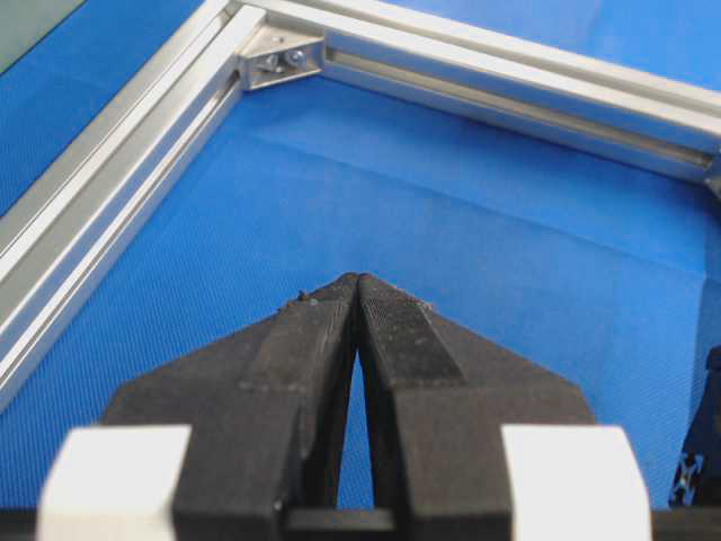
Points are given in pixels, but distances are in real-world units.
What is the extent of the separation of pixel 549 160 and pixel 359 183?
85 millimetres

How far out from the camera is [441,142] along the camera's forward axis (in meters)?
0.316

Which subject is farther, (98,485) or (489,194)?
(489,194)

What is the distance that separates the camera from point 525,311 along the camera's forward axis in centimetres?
26.3

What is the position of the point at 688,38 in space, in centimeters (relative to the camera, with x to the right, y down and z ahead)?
(18.0, -12.0, 37.7)

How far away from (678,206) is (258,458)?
279mm

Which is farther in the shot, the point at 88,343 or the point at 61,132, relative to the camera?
the point at 61,132

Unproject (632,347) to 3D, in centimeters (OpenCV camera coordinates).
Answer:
(10.2, 2.9, 25.5)

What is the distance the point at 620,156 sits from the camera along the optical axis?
30.8cm

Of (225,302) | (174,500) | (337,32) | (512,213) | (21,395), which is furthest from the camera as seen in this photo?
(337,32)

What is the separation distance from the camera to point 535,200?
29.7 centimetres

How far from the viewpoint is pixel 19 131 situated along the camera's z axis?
307mm

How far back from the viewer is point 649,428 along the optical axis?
236 millimetres

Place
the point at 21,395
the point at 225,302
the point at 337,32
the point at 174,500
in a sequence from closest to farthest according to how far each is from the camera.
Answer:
the point at 174,500, the point at 21,395, the point at 225,302, the point at 337,32

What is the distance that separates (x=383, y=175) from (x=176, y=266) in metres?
0.094

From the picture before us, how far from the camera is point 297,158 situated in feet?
1.004

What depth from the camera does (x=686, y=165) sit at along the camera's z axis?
297 millimetres

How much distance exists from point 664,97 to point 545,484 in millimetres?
268

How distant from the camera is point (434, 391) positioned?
7.4cm

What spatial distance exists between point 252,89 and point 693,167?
0.634 feet

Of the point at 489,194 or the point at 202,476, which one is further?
the point at 489,194

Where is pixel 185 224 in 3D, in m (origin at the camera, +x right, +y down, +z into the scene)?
(-0.063, -0.016, 0.280)
